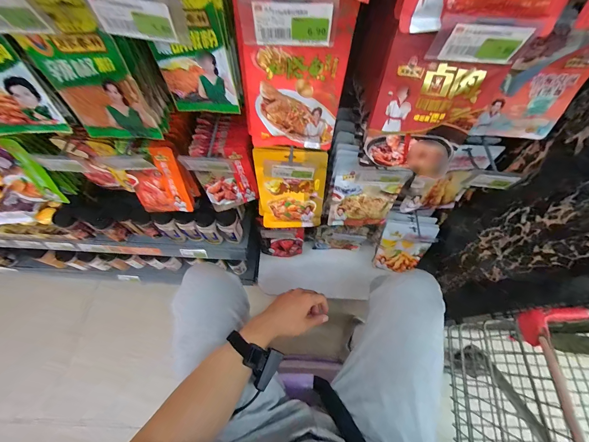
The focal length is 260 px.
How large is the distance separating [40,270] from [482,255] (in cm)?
143.2

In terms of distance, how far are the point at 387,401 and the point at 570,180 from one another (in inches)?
19.53

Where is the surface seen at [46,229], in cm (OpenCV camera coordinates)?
(-69.1, 2.2, 72.0)

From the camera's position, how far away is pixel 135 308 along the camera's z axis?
3.400 ft

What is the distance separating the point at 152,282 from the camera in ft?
3.251

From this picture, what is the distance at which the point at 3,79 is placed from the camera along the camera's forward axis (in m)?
0.399

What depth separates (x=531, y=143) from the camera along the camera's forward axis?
1.708 feet

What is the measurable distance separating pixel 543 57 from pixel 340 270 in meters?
0.799

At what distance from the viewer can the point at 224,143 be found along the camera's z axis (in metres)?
0.549

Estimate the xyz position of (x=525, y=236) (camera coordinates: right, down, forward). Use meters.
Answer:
(0.471, 0.031, 0.525)

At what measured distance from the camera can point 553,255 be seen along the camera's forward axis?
0.467 m

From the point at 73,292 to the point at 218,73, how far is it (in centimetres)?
102.9

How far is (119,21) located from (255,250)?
2.487ft

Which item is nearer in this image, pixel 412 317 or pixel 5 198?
pixel 412 317

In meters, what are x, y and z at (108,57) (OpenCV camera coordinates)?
(-0.261, -0.229, 0.362)

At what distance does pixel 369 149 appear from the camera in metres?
0.460

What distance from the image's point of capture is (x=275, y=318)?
476mm

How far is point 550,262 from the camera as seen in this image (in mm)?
469

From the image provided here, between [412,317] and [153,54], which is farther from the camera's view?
[412,317]

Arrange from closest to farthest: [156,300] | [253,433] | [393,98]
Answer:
[393,98]
[253,433]
[156,300]

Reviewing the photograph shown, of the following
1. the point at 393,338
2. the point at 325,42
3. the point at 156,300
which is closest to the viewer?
the point at 325,42

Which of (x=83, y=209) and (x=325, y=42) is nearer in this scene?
(x=325, y=42)

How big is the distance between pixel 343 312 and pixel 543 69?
3.174 feet
